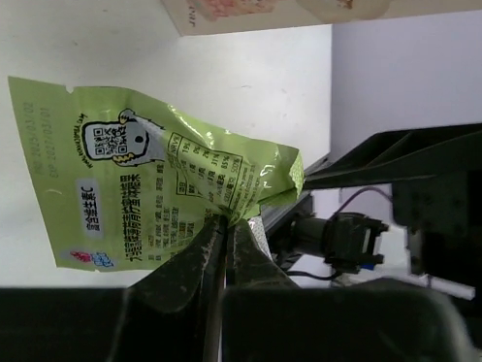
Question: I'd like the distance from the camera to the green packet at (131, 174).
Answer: ~14.4 centimetres

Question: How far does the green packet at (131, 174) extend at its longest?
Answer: ~10.4 centimetres

